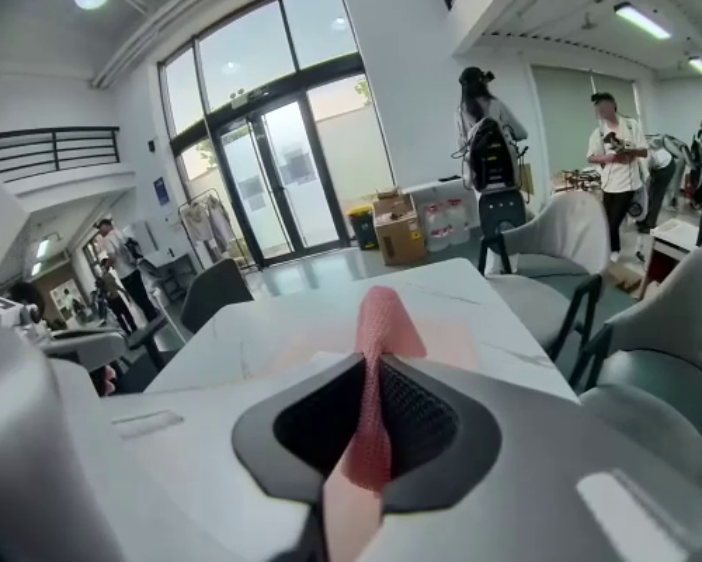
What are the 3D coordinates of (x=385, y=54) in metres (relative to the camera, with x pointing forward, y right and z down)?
(1.680, 0.334, -2.684)

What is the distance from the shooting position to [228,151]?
8.815ft

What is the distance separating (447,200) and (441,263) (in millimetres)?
2035

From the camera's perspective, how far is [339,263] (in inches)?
109.43

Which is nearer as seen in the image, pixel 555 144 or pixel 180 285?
pixel 555 144

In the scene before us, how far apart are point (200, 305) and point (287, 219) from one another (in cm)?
243.5

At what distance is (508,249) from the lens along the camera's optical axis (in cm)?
77.0

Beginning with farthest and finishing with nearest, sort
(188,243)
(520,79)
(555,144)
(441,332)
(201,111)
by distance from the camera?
(188,243) > (201,111) > (555,144) > (520,79) > (441,332)

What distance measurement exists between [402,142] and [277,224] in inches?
84.57

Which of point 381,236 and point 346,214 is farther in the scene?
point 346,214

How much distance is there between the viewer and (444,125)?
1988mm

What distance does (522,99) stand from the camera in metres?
1.607

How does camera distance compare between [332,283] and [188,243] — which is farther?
[188,243]

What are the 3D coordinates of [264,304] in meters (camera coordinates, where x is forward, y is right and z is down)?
(0.555, -0.228, 0.064)

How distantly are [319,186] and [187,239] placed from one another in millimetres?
2515

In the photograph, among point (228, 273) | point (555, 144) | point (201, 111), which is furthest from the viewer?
point (201, 111)

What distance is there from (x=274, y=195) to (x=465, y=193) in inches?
102.55

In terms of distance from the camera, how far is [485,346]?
228 millimetres

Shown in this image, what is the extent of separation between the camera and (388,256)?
2.203 m

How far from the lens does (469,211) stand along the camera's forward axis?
2.064 meters

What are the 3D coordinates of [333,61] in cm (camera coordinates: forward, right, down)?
(193.1, -32.2, -282.6)

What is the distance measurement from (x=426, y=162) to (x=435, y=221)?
852 mm

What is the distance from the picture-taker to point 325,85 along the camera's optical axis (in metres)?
2.157
